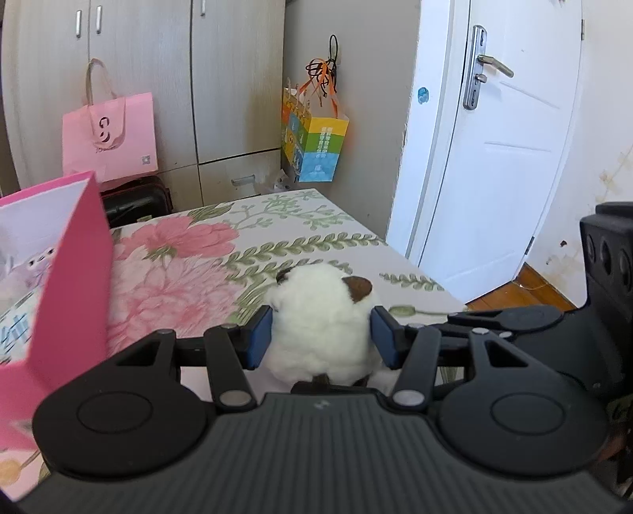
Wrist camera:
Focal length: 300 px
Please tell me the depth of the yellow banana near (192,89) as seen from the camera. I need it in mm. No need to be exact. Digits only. can't see any yellow banana
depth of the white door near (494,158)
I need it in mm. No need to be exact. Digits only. 728
